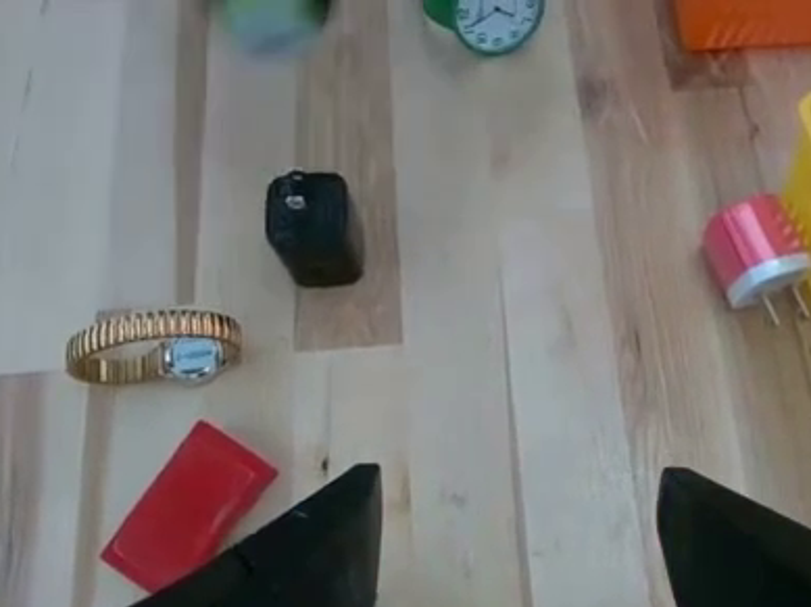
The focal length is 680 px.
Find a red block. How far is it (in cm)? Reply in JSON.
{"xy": [186, 507], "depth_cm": 25.3}
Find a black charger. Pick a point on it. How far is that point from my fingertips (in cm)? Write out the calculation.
Where the fingertips would meet: at (524, 496), depth: about 10.9 cm
Black charger: at (311, 226), depth: about 26.0 cm
Forward = object depth - fingertip depth = 26.0 - 10.9 = 15.1 cm
Right of the fingertips: about -6.7 cm
Down from the fingertips: about -7.8 cm
Straight-line distance = sqrt(forward^2 + right^2 + down^2) = sqrt(15.1^2 + (-6.7)^2 + (-7.8)^2) = 18.3 cm
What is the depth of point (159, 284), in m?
0.298
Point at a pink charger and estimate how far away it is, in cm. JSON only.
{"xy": [753, 255], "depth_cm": 26.1}
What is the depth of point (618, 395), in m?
0.277
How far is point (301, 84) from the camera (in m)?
0.326
